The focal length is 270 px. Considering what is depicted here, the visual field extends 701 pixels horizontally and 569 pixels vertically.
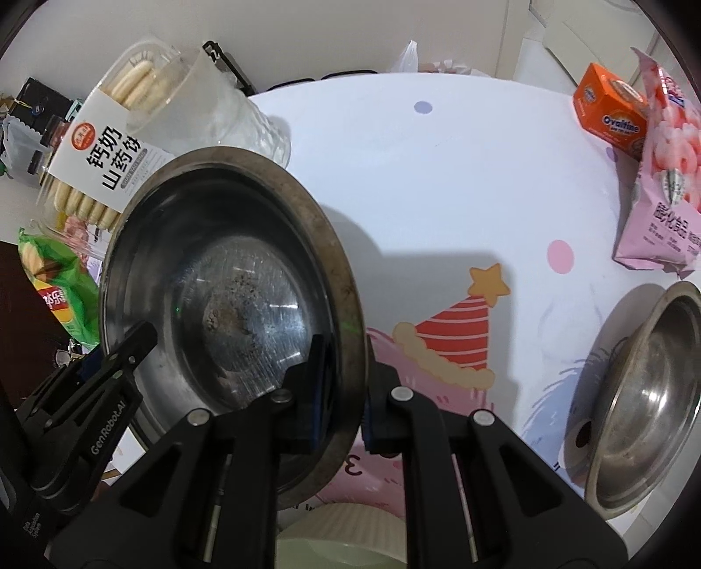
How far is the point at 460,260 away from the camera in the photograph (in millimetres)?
161

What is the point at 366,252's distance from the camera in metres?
0.18

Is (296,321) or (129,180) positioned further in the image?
(129,180)

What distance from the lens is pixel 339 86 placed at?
209mm

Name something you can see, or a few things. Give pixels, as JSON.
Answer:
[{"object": "orange Ovaltine box", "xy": [609, 109]}, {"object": "pale ridged dish", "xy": [342, 525]}, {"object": "smaller steel bowl", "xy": [648, 394]}, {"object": "pink snack bag", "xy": [661, 184]}]

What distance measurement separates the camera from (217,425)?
65 mm

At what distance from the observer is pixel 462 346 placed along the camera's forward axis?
0.15 m

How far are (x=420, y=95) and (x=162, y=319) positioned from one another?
0.879ft

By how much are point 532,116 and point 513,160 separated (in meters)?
0.06

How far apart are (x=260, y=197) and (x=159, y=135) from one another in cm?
9.0

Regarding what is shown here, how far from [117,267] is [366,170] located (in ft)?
0.62

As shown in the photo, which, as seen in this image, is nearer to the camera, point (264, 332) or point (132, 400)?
point (132, 400)

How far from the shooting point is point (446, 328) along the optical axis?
0.518ft

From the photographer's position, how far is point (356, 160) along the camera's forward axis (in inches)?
7.54

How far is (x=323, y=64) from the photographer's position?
27.72 inches

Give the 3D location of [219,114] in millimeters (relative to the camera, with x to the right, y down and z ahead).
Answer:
(-74, -100, 134)

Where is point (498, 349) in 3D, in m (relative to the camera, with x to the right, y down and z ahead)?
(0.102, 0.048, 0.146)

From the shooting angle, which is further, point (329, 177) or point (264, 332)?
point (329, 177)
